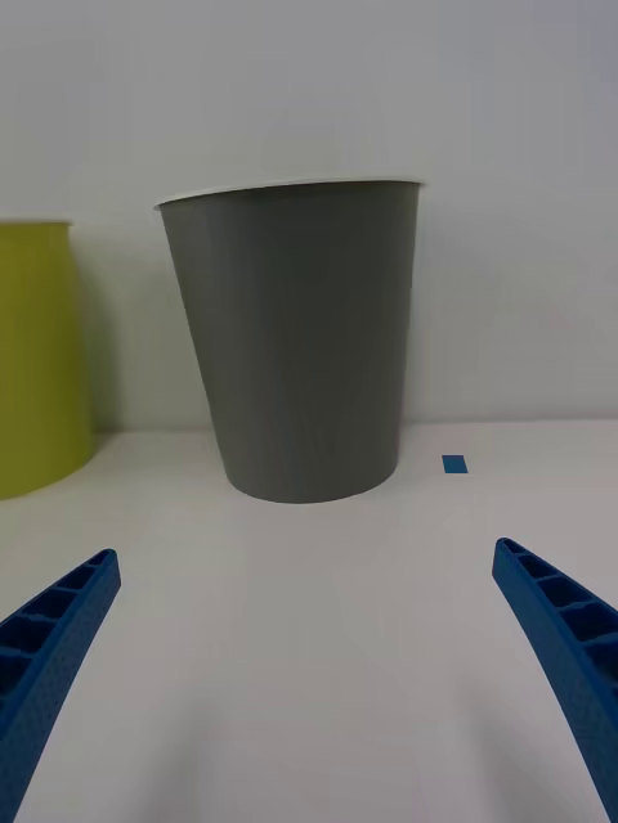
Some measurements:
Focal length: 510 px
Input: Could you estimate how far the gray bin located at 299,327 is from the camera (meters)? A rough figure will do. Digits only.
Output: 0.35
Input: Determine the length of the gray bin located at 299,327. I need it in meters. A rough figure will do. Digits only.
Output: 0.23
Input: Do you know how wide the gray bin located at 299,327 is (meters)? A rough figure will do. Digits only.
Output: 0.16
